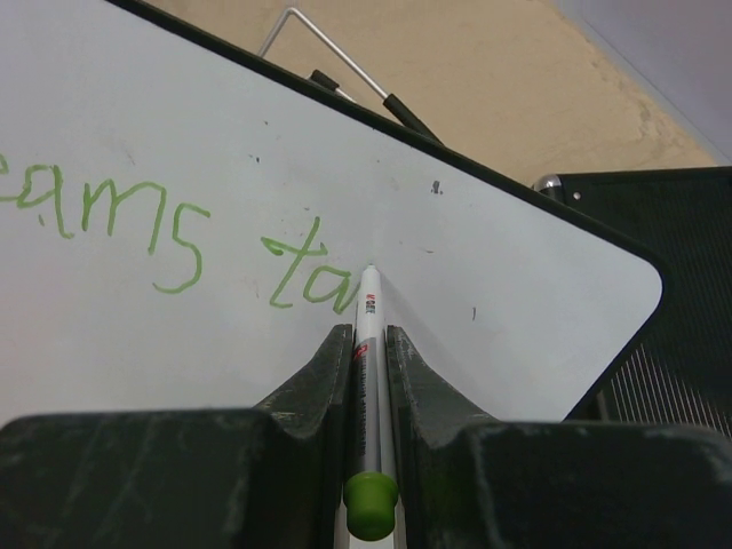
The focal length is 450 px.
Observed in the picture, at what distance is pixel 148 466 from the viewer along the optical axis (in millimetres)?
32

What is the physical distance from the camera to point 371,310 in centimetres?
14.9

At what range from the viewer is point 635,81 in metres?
0.461

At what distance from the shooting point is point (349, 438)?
0.092 metres

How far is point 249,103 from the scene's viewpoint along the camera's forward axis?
183 mm

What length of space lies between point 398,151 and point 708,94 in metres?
0.417

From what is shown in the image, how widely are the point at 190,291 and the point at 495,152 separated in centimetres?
31.4

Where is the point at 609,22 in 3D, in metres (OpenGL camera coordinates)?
(0.243, 0.270, -0.462)

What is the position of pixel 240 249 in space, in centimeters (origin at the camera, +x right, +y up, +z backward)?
(-6.1, 1.5, -20.6)

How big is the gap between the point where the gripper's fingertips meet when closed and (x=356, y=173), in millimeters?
78

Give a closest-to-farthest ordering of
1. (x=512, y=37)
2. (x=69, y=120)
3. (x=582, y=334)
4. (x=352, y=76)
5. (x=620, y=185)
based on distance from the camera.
1. (x=69, y=120)
2. (x=582, y=334)
3. (x=620, y=185)
4. (x=352, y=76)
5. (x=512, y=37)

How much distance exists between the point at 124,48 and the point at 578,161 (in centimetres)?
38.7

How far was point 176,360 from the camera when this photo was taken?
0.227 meters

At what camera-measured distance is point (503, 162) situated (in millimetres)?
418

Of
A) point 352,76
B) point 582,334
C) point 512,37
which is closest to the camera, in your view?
point 582,334

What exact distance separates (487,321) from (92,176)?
19.1 cm

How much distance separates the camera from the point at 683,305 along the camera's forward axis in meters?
0.335

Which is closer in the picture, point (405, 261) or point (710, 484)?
point (710, 484)

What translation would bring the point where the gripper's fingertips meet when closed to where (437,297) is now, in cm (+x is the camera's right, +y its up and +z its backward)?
(3.1, 1.0, -6.3)

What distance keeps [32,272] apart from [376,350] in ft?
0.614

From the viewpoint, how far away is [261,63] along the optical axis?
0.178 m

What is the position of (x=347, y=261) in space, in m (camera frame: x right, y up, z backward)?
(-0.013, 0.009, -0.207)

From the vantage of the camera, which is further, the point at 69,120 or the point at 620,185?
the point at 620,185

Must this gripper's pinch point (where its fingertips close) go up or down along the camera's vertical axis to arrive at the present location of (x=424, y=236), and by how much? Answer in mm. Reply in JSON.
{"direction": "up", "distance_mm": 38}

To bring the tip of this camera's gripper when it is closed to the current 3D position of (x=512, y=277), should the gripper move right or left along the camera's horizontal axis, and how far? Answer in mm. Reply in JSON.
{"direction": "right", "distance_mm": 65}

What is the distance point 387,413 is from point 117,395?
0.196 metres
